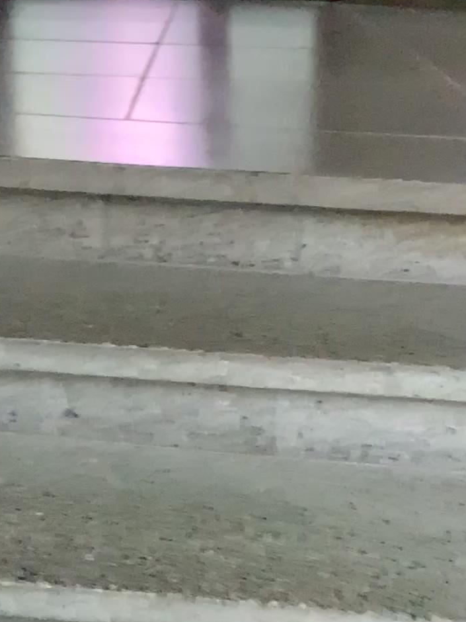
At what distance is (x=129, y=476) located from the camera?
1.39m

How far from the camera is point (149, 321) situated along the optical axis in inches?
59.3

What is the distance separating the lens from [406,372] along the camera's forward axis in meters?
1.35

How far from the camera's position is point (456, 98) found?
7.51 ft

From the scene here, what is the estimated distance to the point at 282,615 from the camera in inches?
45.1

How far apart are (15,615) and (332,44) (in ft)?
8.18

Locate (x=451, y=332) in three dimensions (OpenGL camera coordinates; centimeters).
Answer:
(30, -3, -145)

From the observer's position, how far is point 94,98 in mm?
2224

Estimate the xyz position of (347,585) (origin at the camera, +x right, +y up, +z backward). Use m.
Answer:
(0.13, -0.30, -1.16)

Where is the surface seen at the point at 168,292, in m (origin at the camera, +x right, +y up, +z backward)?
(-0.10, 0.03, -1.60)

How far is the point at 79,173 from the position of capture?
164 cm

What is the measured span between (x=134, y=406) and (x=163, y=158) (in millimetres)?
430

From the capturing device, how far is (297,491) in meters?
1.36

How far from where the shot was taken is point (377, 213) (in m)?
1.60
